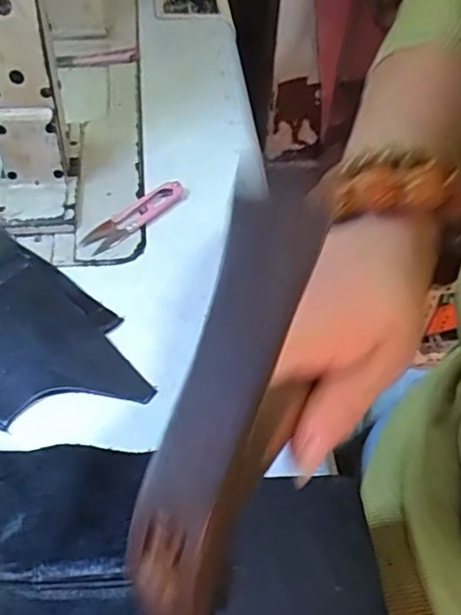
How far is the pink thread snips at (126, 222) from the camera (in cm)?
47.6
